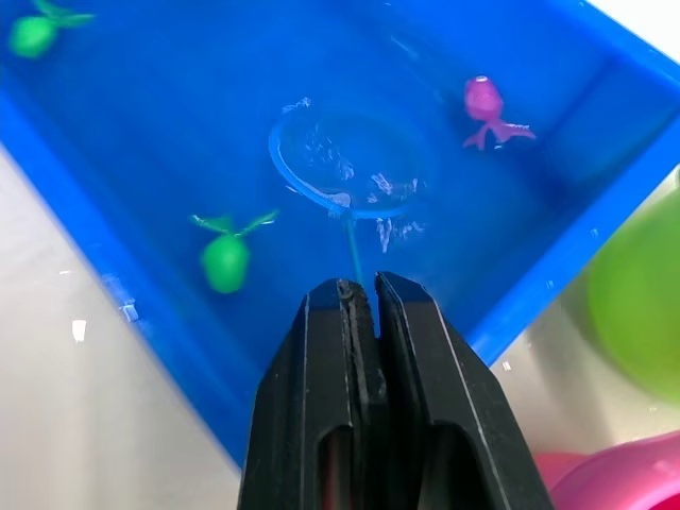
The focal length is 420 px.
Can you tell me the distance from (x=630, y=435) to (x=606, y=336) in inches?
1.71

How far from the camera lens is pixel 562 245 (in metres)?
0.134

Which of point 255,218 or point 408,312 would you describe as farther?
point 255,218

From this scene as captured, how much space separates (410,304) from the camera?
0.241ft

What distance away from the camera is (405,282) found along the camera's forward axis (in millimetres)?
81

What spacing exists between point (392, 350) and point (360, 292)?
1.6cm

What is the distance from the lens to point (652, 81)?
160 mm

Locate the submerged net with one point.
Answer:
[351, 171]

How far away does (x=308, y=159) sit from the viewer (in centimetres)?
18.3

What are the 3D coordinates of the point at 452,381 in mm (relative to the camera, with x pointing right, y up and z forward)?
(16, -19, 61)

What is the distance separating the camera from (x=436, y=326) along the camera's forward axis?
0.069 metres

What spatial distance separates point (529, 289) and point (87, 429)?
0.182 m

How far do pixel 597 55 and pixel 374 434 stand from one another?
0.184 metres

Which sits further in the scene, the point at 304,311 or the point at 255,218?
the point at 255,218

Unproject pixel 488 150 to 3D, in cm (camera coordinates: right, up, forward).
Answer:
(7.2, 4.9, 20.1)

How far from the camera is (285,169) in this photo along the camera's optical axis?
0.586ft

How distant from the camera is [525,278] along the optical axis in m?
0.128
